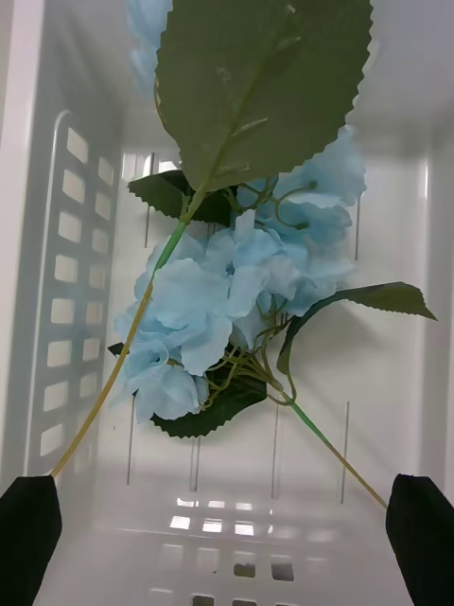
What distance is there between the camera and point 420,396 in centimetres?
26.6

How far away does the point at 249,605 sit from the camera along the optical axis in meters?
0.217

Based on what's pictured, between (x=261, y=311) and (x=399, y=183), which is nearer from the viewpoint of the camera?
(x=261, y=311)

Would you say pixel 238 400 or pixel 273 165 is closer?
pixel 273 165

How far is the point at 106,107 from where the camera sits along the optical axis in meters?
0.258

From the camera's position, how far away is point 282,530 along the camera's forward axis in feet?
0.877

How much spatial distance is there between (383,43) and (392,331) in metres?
0.183

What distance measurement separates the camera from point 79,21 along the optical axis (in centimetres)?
20.5

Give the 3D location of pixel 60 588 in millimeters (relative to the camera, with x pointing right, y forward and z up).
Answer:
(-100, 221, -172)

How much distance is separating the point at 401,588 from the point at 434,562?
209 mm

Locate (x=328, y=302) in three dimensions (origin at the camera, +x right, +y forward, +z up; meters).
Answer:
(0.056, 0.199, 0.000)

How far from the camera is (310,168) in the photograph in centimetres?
21.4

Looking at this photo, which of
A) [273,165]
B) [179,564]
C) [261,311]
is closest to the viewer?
[273,165]

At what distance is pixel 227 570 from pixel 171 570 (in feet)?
0.121

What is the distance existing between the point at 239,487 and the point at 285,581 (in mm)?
63

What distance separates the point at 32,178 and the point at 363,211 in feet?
0.723

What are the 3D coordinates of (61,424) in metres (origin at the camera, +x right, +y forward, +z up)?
(-0.101, 0.227, -0.075)

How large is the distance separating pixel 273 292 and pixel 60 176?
0.137m

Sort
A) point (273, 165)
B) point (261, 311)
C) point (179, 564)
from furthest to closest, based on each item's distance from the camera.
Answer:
point (179, 564) → point (261, 311) → point (273, 165)

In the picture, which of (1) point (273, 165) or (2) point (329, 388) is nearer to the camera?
(1) point (273, 165)

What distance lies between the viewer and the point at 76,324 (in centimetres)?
23.6

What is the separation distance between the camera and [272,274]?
0.193 metres

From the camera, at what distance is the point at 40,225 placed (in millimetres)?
196
